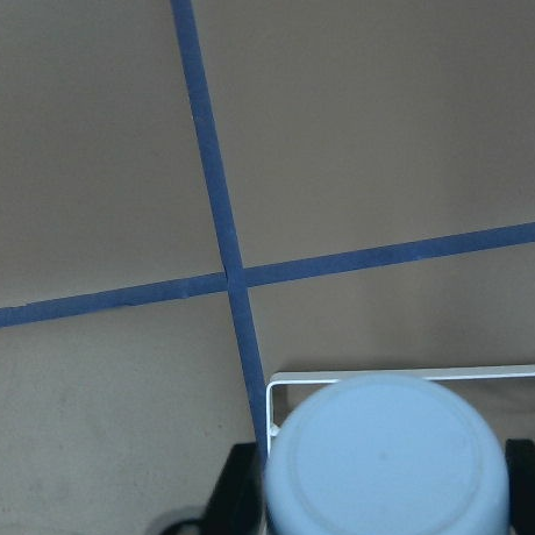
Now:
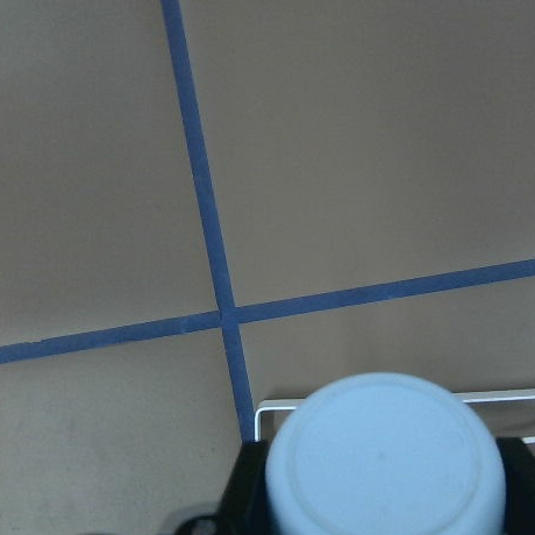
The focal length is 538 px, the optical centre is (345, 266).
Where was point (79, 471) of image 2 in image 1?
[73, 449]
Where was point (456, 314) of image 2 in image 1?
[495, 277]
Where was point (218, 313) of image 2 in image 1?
[223, 275]
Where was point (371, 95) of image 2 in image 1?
[399, 21]
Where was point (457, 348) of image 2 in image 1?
[495, 316]
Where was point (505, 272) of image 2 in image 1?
out of view
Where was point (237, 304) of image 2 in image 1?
[246, 265]
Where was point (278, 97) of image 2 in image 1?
[291, 23]
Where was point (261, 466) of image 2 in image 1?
on the gripper
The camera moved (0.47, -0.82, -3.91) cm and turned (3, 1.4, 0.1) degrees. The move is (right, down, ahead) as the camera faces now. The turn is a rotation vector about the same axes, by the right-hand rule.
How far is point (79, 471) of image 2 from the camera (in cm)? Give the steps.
In image 1: (73, 449)
Lens distortion: small
With the camera's turn undone = (73, 449) rotated by (-3, -1.4, -0.1) degrees = (51, 484)
Parallax in x = 51 − 79 = -28 px
Pixels from centre = 51 − 345 = -294 px
Depth = (focal length × move right − pixels from centre × move ahead) / parallax = (538 × 0.47 − (-294) × (-3.91)) / (-28) = (252.86 − 1149.54) / (-28) = -896.68 / (-28) = 32.0 cm
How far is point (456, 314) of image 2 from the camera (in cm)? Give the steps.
In image 1: (495, 277)
Lens distortion: small
With the camera's turn undone = (495, 277) rotated by (-3, -1.4, -0.1) degrees = (481, 305)
Parallax in x = 481 − 456 = 25 px
Pixels from centre = 481 − 345 = 136 px
Depth = (focal length × move right − pixels from centre × move ahead) / parallax = (538 × 0.47 − 136 × (-3.91)) / 25 = (252.86 − (-531.76)) / 25 = 784.62 / 25 = 31.4 cm
